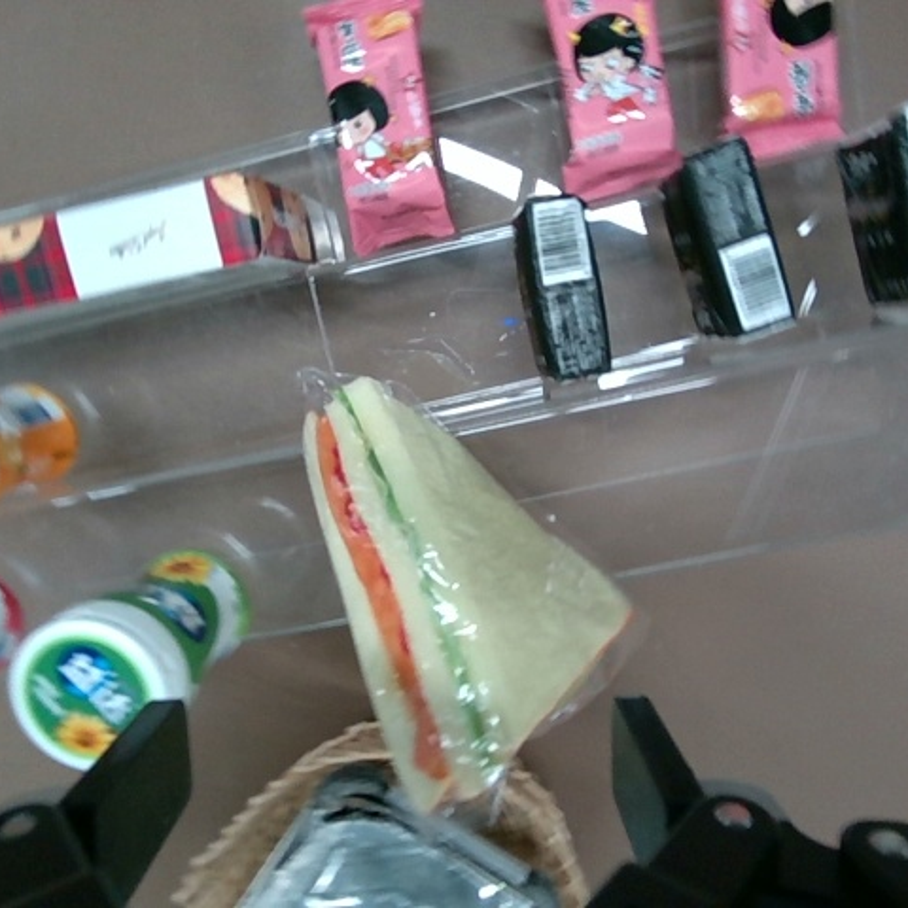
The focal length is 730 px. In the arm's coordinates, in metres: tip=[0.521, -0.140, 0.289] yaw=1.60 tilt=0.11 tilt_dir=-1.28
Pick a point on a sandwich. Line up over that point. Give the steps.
Sandwich: pixel (479, 619)
Spot straight below the gripper: (449, 586)
Offset right in the picture ≈ 0.010 m
Offset up in the picture ≈ -0.008 m
Picture right, in the arm's axes = (cos(yaw), sin(yaw)) = (cos(1.60), sin(1.60)) = (-0.029, 1.000)
Picture up, in the arm's axes = (-sin(yaw), cos(yaw)) = (-1.000, -0.029)
Move = offset right · picture right + offset up · picture up = 0.010 · (-0.029, 1.000) + (-0.008) · (-1.000, -0.029) = (0.008, 0.010) m
Goal = tip + move = (0.521, -0.140) + (0.008, 0.010) = (0.529, -0.130) m
Length of the move = √(0.008² + 0.010²) = 0.013 m
Already lined up (within 0.02 m)? 0.013 < 0.02, so yes
